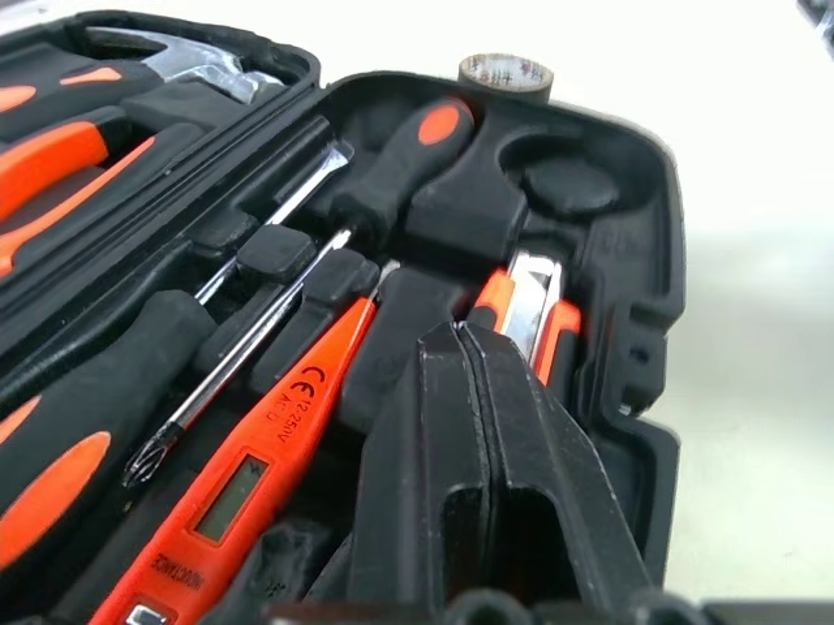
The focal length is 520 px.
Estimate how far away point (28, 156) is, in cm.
15.1
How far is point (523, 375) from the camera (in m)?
0.072
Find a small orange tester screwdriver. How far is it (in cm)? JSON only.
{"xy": [280, 456], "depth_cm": 10.3}
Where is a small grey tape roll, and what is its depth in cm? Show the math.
Position in the image: (504, 72)
Endpoints: (461, 64), (550, 86)
Size in the image = sqrt((550 - 461)**2 + (86 - 64)**2) = 92 px
Physical size ~ 4.7 cm
Depth = focal length * physical size / size in the image = 520 * 4.7 / 92 = 26.6 cm
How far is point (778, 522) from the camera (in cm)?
11.8
